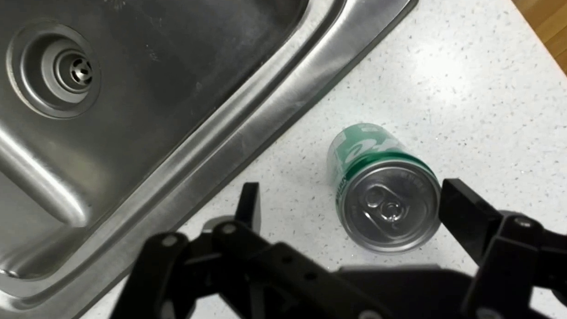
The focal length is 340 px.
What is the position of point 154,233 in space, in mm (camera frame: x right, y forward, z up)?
(-119, 310, -68)

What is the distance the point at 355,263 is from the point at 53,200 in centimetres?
39.3

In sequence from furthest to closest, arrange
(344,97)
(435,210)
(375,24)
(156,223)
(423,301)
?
(156,223)
(344,97)
(375,24)
(435,210)
(423,301)

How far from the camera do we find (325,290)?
8.0 cm

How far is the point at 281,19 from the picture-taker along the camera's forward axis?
36.8 cm

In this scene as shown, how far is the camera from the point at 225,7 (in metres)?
0.372

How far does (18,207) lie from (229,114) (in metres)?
0.359

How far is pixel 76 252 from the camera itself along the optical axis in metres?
0.328

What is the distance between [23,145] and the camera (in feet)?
1.430

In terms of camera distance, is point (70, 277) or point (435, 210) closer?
point (435, 210)

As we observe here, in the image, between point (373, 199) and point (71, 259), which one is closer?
point (373, 199)

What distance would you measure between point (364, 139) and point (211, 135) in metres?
0.127

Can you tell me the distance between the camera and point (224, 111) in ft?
0.913

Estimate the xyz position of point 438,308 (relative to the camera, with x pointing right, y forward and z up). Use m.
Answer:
(0.038, 0.083, -0.037)

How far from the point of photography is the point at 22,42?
402 mm

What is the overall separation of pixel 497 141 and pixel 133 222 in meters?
0.328

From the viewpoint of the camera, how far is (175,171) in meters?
0.293
